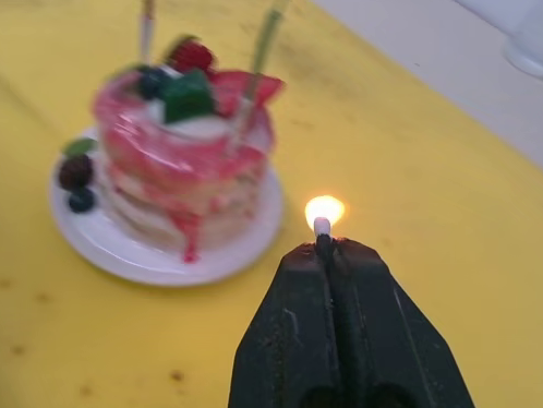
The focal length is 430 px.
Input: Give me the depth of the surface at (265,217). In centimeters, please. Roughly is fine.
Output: Approximately 24 centimeters.
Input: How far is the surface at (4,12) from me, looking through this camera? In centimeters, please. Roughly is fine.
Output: 33 centimeters from the camera.
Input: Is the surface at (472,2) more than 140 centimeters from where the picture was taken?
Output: no
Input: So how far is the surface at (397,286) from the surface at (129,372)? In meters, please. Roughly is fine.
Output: approx 0.16 meters
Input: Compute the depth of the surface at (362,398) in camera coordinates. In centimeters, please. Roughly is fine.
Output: Looks like 6 centimeters.
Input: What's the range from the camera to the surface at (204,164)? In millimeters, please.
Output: I'd say 175 millimeters.
